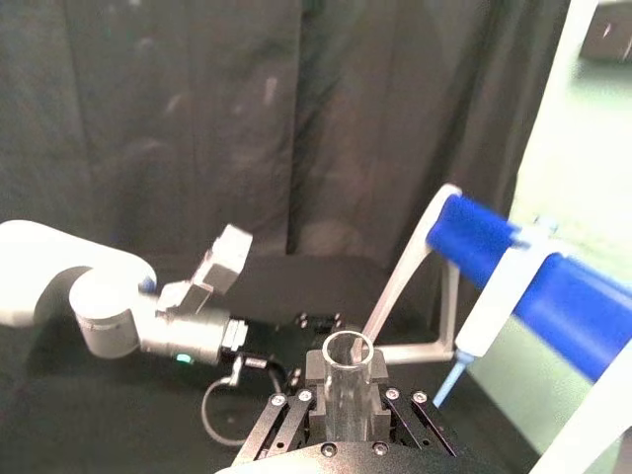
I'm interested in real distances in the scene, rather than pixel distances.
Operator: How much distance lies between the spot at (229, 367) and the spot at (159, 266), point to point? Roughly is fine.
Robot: Roughly 33 centimetres in a straight line.
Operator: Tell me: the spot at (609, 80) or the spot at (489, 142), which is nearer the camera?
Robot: The spot at (609, 80) is closer to the camera.
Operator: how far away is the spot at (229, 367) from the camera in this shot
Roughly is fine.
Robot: Around 53 centimetres.
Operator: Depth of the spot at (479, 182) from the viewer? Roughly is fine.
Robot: I'd estimate 83 centimetres.
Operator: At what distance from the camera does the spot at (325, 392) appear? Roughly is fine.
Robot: I'd estimate 16 centimetres.
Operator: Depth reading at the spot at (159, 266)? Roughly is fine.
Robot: 76 centimetres, roughly.
